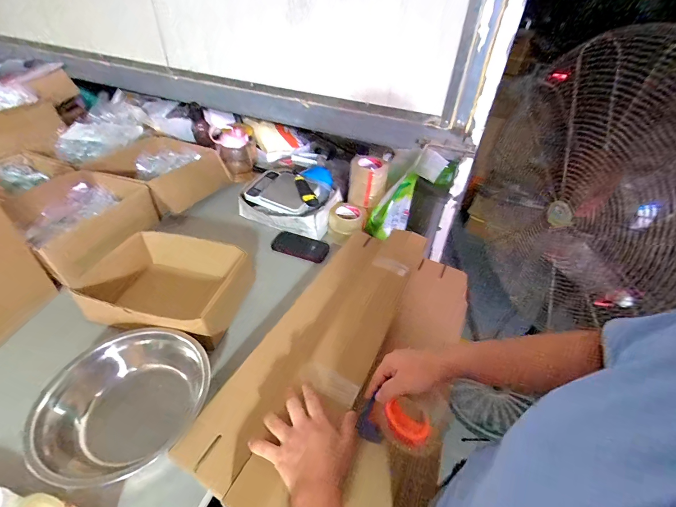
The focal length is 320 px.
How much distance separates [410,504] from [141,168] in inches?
50.86

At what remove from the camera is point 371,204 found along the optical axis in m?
0.986

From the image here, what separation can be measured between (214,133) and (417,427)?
114.8cm

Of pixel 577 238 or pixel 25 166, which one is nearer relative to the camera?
pixel 577 238

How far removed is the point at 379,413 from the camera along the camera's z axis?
0.480 meters

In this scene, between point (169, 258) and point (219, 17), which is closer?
point (169, 258)

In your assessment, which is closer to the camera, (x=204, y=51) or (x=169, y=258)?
(x=169, y=258)

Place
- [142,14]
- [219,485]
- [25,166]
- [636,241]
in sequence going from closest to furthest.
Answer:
1. [219,485]
2. [636,241]
3. [25,166]
4. [142,14]

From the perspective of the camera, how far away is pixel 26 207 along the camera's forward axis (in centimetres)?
87.5

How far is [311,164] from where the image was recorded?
1.245m

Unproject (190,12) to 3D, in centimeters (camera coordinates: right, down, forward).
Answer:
(-50.4, -82.8, 108.9)

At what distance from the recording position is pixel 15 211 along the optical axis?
0.867 m

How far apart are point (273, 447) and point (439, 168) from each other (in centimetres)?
78.1

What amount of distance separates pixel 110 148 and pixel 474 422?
4.683 ft

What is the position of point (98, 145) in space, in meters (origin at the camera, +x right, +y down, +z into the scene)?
(-0.878, -0.397, 1.166)

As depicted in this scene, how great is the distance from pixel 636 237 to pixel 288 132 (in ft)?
4.091

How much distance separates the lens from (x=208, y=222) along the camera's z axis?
1071mm

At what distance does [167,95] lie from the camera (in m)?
1.371

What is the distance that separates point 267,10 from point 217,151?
1.601 ft

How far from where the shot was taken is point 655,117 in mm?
643

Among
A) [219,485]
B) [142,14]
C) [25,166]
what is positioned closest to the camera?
[219,485]

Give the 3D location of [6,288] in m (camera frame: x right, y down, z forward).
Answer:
(-0.668, 0.070, 0.640)

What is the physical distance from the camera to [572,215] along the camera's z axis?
2.561ft
